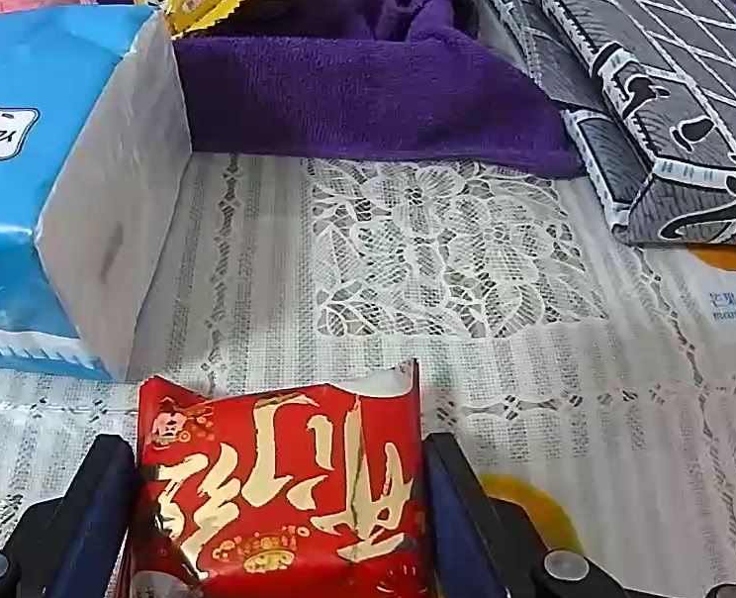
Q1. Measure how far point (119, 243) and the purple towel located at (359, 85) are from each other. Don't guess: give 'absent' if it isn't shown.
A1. ~8.6 cm.

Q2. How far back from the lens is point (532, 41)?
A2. ~20.9 cm.

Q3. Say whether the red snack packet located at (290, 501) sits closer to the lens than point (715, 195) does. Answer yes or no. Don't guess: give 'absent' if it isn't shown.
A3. Yes.

